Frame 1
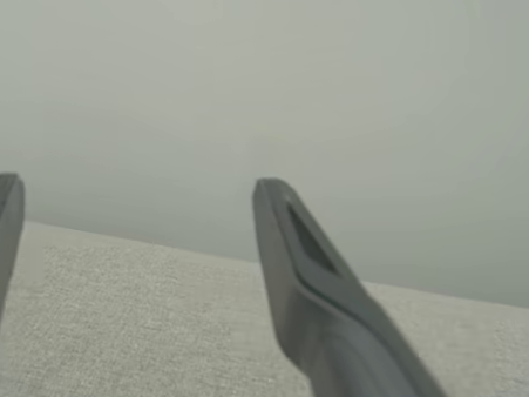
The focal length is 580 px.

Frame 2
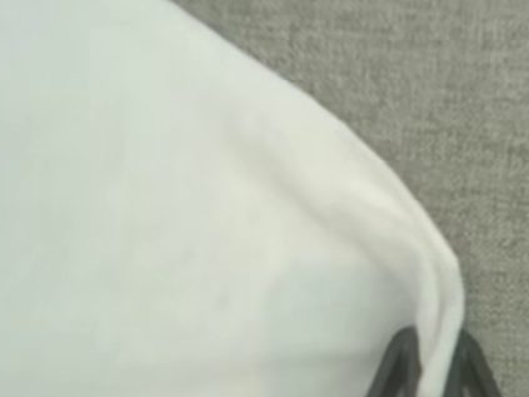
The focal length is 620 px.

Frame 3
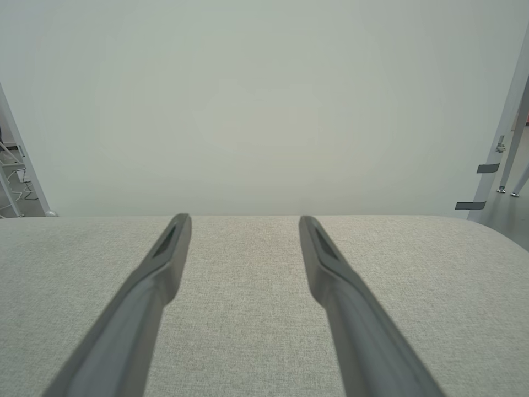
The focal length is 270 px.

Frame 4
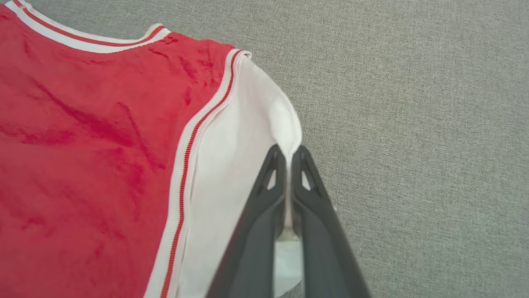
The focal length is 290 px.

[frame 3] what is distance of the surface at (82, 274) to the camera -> 33.2 cm.
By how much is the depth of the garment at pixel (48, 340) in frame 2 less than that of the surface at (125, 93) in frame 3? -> 50.3 cm.
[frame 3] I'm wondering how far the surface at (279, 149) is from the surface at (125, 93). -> 38.9 cm.
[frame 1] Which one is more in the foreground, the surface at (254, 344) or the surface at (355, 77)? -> The surface at (254, 344).
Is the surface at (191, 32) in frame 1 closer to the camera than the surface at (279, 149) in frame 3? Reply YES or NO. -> YES.
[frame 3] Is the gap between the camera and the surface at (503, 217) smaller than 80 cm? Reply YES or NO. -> NO.
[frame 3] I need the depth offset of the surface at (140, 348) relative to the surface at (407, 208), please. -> -63.1 cm.
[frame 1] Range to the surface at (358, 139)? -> 56.7 cm.
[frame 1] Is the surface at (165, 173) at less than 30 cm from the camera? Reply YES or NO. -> NO.
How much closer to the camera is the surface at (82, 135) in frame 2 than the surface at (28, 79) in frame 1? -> 47.1 cm.
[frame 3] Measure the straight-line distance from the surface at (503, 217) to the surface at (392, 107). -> 105.5 cm.
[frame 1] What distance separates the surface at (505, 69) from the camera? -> 52.4 cm.
